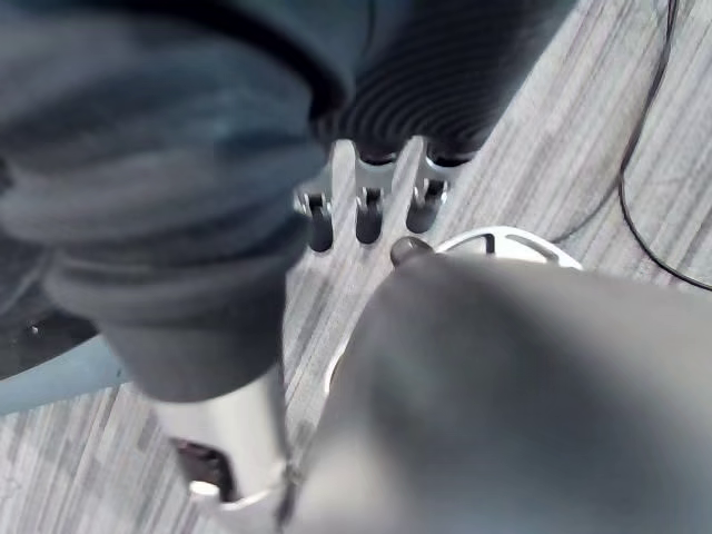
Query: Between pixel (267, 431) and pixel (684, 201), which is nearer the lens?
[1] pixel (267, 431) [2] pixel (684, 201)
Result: 1
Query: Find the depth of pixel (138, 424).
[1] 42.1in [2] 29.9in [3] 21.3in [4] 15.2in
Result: 2
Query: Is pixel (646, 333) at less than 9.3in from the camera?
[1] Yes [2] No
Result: 1
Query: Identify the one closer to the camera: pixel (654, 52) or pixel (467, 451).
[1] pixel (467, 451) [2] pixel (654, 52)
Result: 1
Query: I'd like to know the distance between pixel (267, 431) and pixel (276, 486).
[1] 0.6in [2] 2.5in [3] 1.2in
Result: 1
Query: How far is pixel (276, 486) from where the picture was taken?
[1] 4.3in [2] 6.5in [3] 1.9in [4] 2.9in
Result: 4
